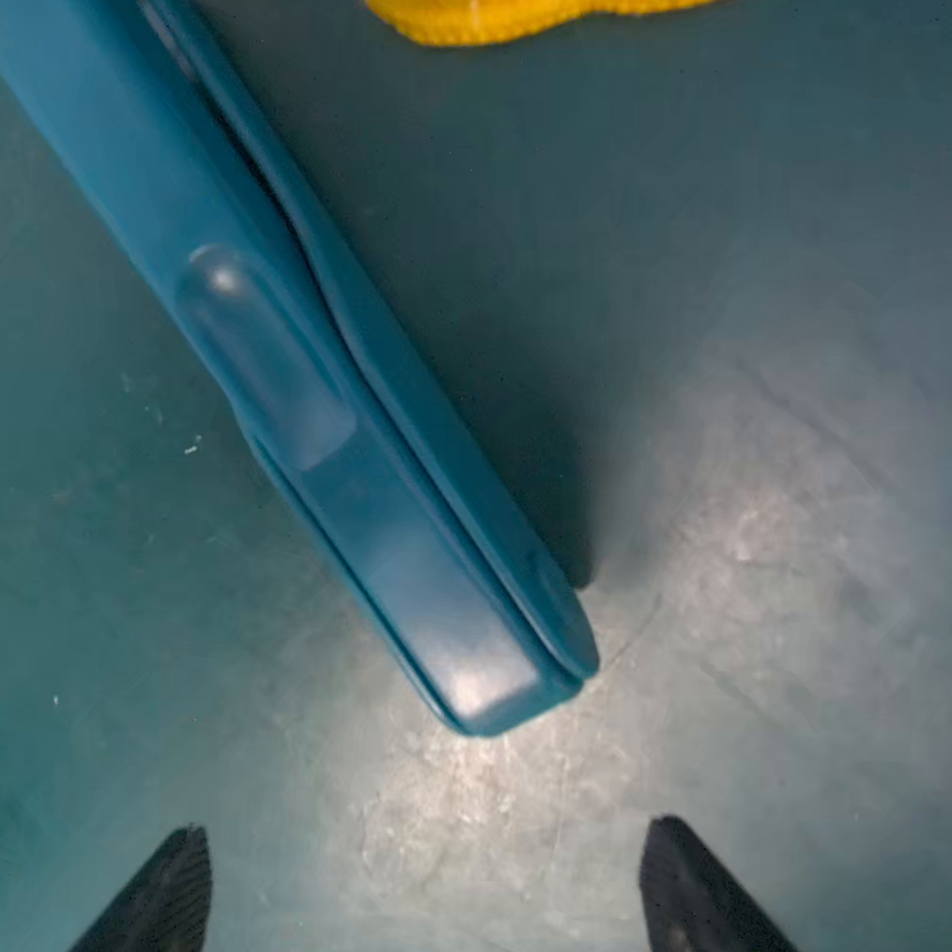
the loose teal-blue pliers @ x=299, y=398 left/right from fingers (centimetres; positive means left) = 2.0
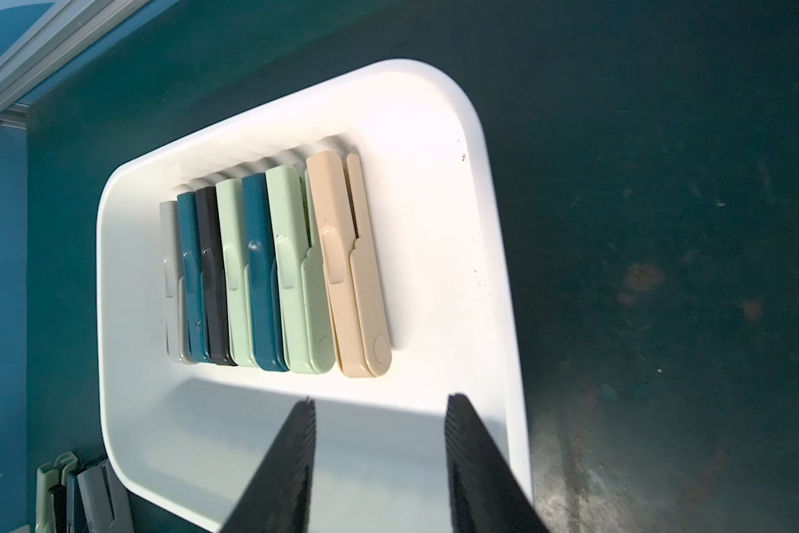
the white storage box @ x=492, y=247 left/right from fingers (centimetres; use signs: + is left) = -5.0
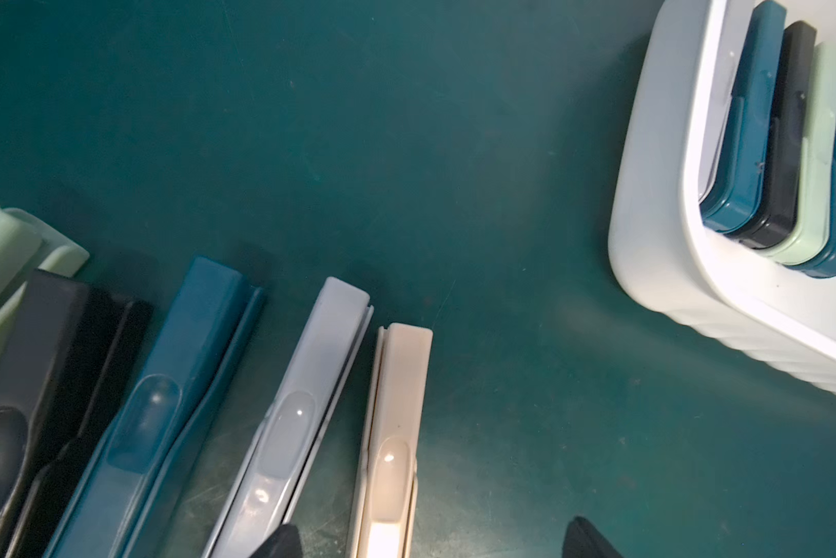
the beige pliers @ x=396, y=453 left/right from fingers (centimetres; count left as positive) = 1.5
